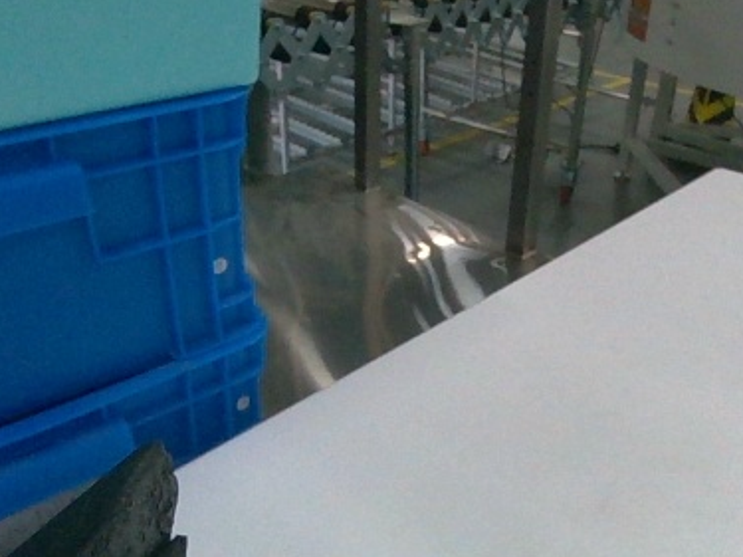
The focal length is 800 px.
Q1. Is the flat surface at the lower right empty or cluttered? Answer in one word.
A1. Empty

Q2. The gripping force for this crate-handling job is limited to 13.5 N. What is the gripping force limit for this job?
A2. 13.5 N

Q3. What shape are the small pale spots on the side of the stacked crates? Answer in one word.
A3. Round

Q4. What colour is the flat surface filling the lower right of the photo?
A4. White

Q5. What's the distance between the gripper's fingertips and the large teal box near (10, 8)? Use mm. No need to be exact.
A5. Approx. 353 mm.

